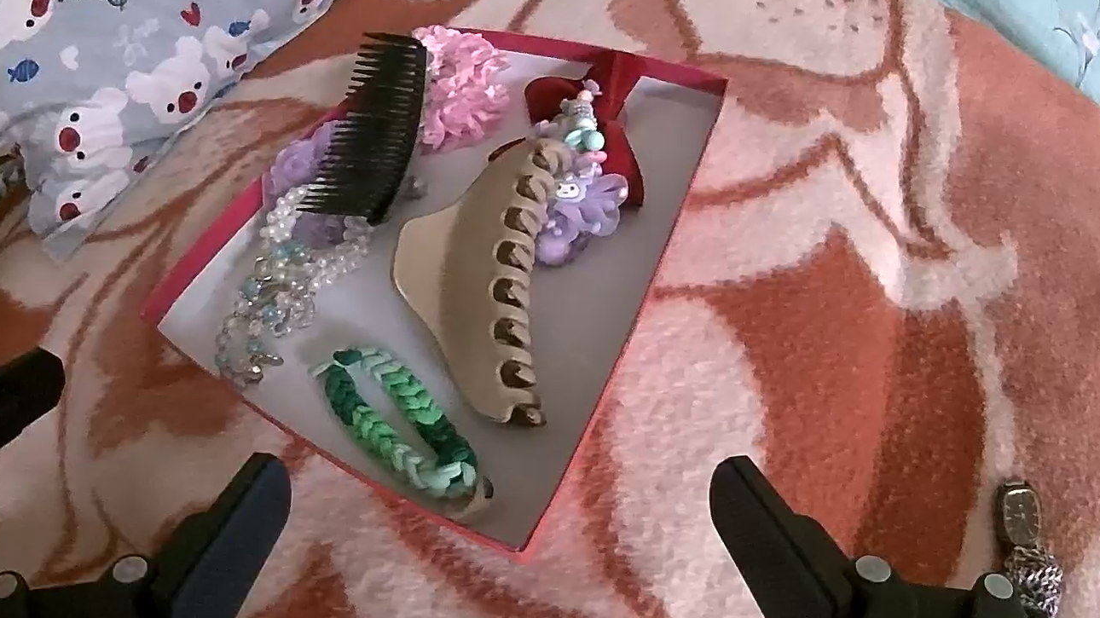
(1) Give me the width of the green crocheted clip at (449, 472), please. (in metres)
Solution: around 0.032 m
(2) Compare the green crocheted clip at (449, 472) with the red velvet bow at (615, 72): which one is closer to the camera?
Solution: the green crocheted clip
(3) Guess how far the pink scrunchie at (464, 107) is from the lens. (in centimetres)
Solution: around 28.7 cm
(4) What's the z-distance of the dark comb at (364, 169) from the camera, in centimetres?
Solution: around 25.2 cm
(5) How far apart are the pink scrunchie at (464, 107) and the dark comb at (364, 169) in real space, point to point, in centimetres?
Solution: around 7.5 cm
